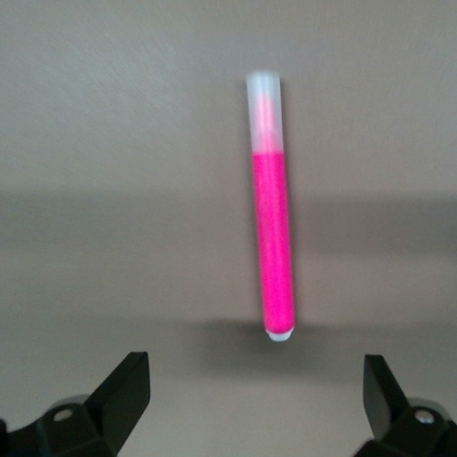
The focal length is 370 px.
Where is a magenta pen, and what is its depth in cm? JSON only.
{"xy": [268, 164], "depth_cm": 17.2}
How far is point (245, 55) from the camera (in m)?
0.174
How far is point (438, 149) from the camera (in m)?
0.179
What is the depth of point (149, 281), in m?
0.200
